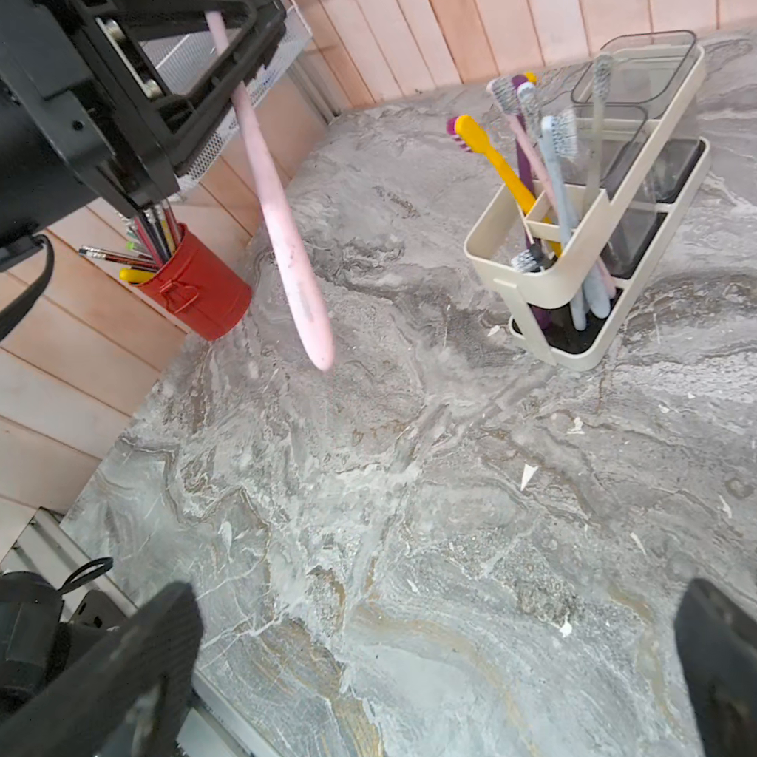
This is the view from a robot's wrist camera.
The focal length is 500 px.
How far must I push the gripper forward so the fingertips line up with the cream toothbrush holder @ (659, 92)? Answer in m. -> 0.347 meters forward.
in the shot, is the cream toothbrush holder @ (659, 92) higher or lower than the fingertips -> The cream toothbrush holder @ (659, 92) is higher in the shot.
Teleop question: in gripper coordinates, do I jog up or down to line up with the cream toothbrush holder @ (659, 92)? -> It's up in the gripper's frame.
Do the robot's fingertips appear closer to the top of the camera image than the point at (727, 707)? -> Yes.
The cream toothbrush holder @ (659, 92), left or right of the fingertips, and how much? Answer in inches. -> 6.4 inches right or so.
